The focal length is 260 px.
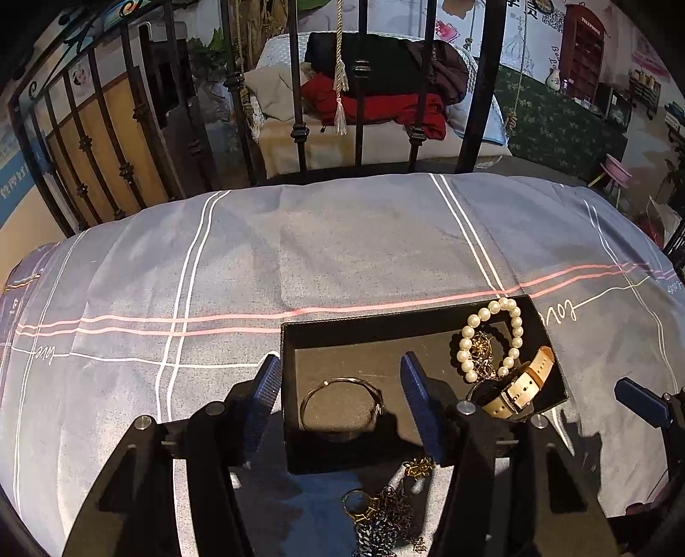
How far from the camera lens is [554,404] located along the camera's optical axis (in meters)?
0.134

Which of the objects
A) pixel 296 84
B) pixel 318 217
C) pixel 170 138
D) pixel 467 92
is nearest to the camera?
pixel 318 217

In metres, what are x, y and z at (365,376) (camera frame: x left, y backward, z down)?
(-0.018, -0.185, 0.064)

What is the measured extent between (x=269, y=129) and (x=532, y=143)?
1958 mm

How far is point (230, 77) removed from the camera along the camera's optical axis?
1.034 ft

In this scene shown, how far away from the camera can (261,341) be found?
0.653 feet

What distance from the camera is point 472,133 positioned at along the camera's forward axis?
0.409 metres

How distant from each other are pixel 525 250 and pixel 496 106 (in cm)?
115.8

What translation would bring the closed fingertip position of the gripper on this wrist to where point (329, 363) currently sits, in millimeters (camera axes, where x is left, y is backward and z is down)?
(9, -60, 21)

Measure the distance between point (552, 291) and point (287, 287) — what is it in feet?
0.905

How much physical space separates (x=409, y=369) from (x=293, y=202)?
0.810ft

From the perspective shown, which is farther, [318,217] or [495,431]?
[318,217]

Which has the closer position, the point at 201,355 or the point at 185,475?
the point at 185,475

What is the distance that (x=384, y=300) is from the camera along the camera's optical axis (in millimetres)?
225

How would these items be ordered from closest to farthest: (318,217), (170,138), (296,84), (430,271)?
1. (430,271)
2. (318,217)
3. (296,84)
4. (170,138)

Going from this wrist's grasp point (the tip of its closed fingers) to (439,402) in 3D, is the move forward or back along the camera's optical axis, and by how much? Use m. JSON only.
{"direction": "back", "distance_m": 0.052}

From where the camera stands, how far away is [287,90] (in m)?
0.876

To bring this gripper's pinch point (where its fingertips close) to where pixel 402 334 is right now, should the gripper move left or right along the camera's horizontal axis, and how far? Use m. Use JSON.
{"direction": "right", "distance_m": 0.047}

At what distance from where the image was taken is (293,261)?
0.793 ft

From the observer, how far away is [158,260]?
0.244 m

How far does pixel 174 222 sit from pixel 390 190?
0.931 feet

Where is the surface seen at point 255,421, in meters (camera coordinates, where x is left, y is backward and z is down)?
(0.029, -0.077, 0.044)

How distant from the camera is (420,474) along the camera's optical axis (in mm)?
140

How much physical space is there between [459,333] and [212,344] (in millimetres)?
206

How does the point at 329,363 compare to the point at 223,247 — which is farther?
the point at 223,247

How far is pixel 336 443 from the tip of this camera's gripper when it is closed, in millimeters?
75

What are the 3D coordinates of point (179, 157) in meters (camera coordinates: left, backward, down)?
(0.644, -0.800, -0.523)
